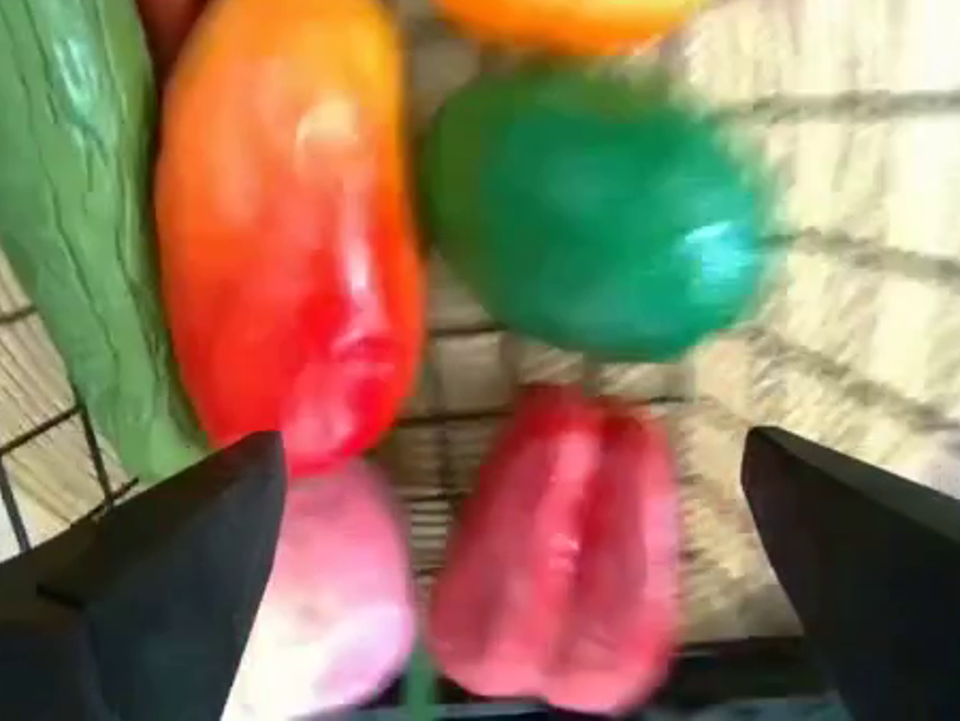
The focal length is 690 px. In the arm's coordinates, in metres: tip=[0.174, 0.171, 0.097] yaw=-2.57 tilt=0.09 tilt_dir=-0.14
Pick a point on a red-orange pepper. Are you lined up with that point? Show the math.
Red-orange pepper: at (286, 231)
Where the gripper would land: (519, 339)
Error right in the picture ~ -0.052 m
Error up in the picture ~ 0.028 m
Picture right, in the arm's axes = (cos(yaw), sin(yaw)) = (cos(-2.57), sin(-2.57)) = (-0.841, -0.541)
Picture up, in the arm's axes = (-sin(yaw), cos(yaw)) = (0.541, -0.841)
Move = error right * picture right + error up * picture up = -0.052 * (-0.841, -0.541) + 0.028 * (0.541, -0.841) = (0.059, 0.005) m
Goal = tip + move = (0.174, 0.171) + (0.059, 0.005) = (0.233, 0.176) m
Length of the move = sqrt(0.059**2 + 0.005**2) = 0.059 m
Lined up (within 0.02 m)? 0.059 >= 0.02, so no
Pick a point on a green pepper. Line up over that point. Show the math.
Green pepper: at (596, 207)
Where the gripper would land: (519, 339)
Error right in the picture ~ 0.014 m
Error up in the picture ~ 0.034 m
Picture right, in the arm's axes = (cos(yaw), sin(yaw)) = (cos(-2.57), sin(-2.57)) = (-0.841, -0.541)
Picture up, in the arm's axes = (-sin(yaw), cos(yaw)) = (0.541, -0.841)
Move = error right * picture right + error up * picture up = 0.014 * (-0.841, -0.541) + 0.034 * (0.541, -0.841) = (0.007, -0.036) m
Goal = tip + move = (0.174, 0.171) + (0.007, -0.036) = (0.181, 0.135) m
Length of the move = sqrt(0.007**2 + (-0.036)**2) = 0.037 m
Lined up to begin with (within 0.02 m)? 0.037 >= 0.02, so no
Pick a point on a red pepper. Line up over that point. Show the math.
Red pepper: at (557, 540)
Where the gripper would land: (519, 339)
Error right in the picture ~ 0.013 m
Error up in the picture ~ -0.058 m
Picture right, in the arm's axes = (cos(yaw), sin(yaw)) = (cos(-2.57), sin(-2.57)) = (-0.841, -0.541)
Picture up, in the arm's axes = (-sin(yaw), cos(yaw)) = (0.541, -0.841)
Move = error right * picture right + error up * picture up = 0.013 * (-0.841, -0.541) + (-0.058) * (0.541, -0.841) = (-0.042, 0.042) m
Goal = tip + move = (0.174, 0.171) + (-0.042, 0.042) = (0.132, 0.213) m
Length of the move = sqrt((-0.042)**2 + 0.042**2) = 0.059 m
Lined up to begin with (within 0.02 m)? 0.059 >= 0.02, so no
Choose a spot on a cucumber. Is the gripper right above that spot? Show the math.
Cucumber: at (50, 167)
Where the gripper would land: (519, 339)
Error right in the picture ~ -0.106 m
Error up in the picture ~ 0.041 m
Picture right, in the arm's axes = (cos(yaw), sin(yaw)) = (cos(-2.57), sin(-2.57)) = (-0.841, -0.541)
Picture up, in the arm's axes = (-sin(yaw), cos(yaw)) = (0.541, -0.841)
Move = error right * picture right + error up * picture up = -0.106 * (-0.841, -0.541) + 0.041 * (0.541, -0.841) = (0.111, 0.023) m
Goal = tip + move = (0.174, 0.171) + (0.111, 0.023) = (0.285, 0.194) m
Length of the move = sqrt(0.111**2 + 0.023**2) = 0.113 m
Lined up (within 0.02 m)? 0.113 >= 0.02, so no
